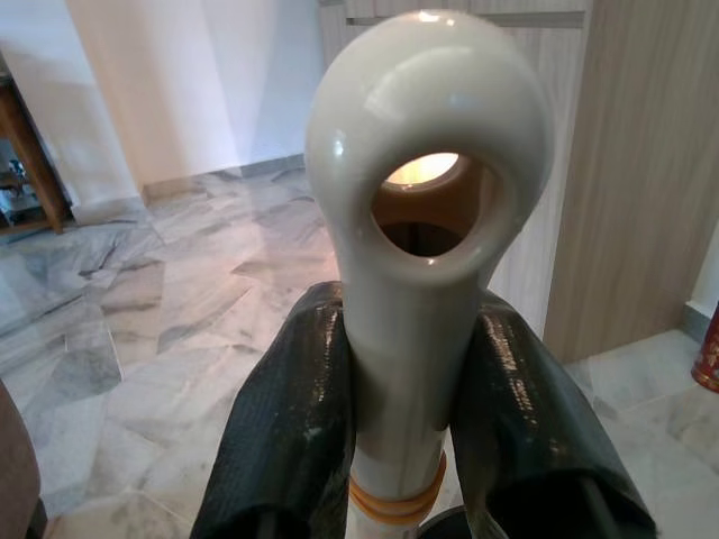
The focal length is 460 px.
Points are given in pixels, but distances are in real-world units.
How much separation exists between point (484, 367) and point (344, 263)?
0.027m

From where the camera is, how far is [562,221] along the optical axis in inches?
34.70

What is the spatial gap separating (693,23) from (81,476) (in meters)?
1.447

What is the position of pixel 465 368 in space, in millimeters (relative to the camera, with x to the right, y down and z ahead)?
(16, 16, 75)

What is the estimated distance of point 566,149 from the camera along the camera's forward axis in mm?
829

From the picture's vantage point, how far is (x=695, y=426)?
3.063 feet

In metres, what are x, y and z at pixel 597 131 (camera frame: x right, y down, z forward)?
(0.403, -0.238, 0.801)

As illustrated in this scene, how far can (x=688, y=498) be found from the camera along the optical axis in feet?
2.681

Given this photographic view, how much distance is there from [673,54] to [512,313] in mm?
929

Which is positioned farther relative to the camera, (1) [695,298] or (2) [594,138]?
(1) [695,298]

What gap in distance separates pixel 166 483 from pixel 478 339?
3.456ft

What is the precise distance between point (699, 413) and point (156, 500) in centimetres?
112.5

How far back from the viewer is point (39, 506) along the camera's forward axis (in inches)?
34.74

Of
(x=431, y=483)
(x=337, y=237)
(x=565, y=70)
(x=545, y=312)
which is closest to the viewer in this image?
(x=337, y=237)

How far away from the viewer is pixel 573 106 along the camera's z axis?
2.616 feet

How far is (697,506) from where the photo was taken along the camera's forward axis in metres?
0.805

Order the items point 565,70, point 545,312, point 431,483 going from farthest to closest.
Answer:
point 545,312
point 565,70
point 431,483

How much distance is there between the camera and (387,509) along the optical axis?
97 mm

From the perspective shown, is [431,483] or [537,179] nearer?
[537,179]

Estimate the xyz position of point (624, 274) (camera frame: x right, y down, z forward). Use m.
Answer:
(0.566, 0.015, 1.006)

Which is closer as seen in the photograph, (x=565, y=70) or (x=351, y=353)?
(x=351, y=353)

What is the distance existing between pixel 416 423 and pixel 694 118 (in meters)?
1.020

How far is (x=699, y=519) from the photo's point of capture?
789 mm
